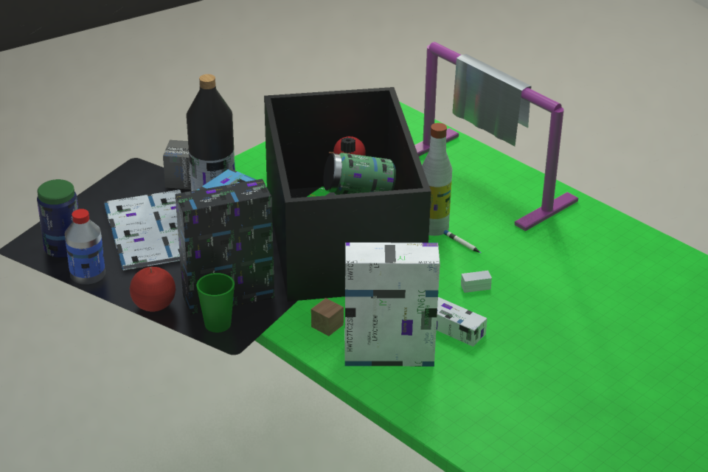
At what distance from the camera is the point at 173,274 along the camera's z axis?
2.640 metres

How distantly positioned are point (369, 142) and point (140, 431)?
3.867ft

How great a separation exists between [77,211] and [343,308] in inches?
20.60

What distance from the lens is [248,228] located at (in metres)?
2.475

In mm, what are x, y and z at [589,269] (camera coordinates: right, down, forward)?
(449, 64, 2666)

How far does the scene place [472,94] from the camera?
2821 millimetres

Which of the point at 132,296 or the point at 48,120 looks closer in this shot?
the point at 132,296

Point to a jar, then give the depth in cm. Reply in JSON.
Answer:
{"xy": [358, 174], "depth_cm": 256.1}

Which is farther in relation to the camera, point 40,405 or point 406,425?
point 40,405

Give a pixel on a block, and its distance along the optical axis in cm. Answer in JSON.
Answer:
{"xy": [476, 281], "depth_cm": 259.4}

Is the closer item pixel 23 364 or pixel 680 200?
pixel 23 364

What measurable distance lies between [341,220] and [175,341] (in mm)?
1518

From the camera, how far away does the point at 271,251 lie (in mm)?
2521

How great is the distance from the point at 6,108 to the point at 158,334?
1414 millimetres

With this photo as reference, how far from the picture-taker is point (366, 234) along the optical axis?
2.514 metres

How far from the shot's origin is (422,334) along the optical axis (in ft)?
7.838

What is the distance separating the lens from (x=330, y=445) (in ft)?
11.690

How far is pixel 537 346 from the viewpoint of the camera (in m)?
2.479

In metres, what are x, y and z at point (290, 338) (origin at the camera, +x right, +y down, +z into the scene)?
(-0.113, 0.183, 2.489)
